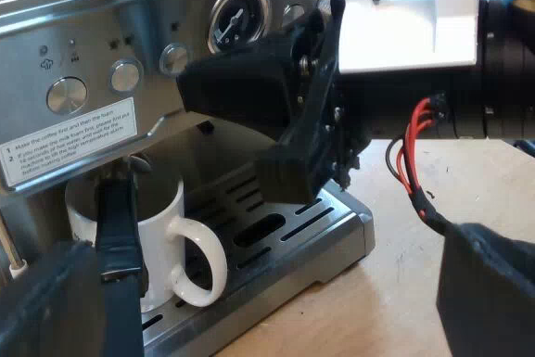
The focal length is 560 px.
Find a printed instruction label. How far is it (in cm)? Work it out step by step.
Location: (53, 147)
Edge pixels: (2, 167), (134, 117)
Apparent size = sqrt((134 - 2)**2 + (167 - 117)**2) = 141 px
Physical size ~ 6.8 cm
Depth = focal length * physical size / apparent size = 560 * 6.8 / 141 = 27.0 cm
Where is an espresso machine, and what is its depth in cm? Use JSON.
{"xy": [88, 34], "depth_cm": 25.3}
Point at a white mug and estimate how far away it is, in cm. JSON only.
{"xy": [164, 226], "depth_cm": 38.0}
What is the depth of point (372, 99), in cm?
22.1
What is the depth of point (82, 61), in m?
0.258
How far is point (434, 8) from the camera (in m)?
0.208
